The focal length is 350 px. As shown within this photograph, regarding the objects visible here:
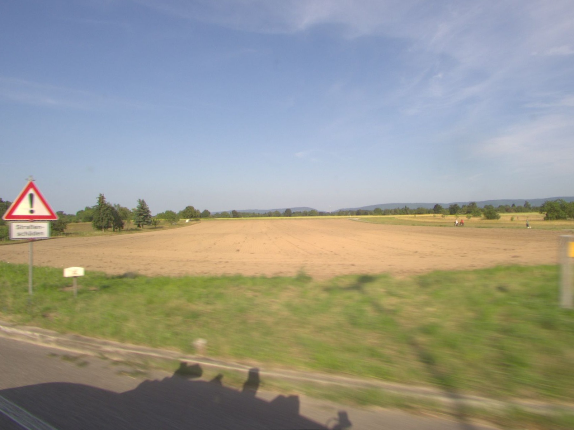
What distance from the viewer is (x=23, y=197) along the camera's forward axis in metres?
6.98

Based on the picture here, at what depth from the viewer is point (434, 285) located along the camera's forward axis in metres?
6.21

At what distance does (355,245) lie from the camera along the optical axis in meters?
27.2

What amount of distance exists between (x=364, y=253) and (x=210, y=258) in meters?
8.90

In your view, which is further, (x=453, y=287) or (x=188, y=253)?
(x=188, y=253)

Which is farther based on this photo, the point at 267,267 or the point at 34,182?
the point at 267,267

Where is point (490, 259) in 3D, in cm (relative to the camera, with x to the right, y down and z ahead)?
(925, 195, 1540)

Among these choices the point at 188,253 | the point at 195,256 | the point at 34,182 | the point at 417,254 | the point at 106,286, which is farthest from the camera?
the point at 188,253

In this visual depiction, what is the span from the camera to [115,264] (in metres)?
17.3

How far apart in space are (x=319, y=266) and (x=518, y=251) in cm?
1356

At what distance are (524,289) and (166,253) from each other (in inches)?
821

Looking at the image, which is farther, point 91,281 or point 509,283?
point 91,281

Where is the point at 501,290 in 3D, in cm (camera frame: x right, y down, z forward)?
(375, 128, 591)

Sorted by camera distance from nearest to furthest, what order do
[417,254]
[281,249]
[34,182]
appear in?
1. [34,182]
2. [417,254]
3. [281,249]

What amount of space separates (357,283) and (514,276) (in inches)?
145

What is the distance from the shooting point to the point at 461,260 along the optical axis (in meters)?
15.0

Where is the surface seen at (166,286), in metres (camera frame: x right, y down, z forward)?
(-2.46, 1.42, 7.36)

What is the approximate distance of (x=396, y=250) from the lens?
873 inches

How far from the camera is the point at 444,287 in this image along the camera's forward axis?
6092mm

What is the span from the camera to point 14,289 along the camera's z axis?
756 cm

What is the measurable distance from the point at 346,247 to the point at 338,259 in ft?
29.4

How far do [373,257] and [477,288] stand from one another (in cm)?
1194

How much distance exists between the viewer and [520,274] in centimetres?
772
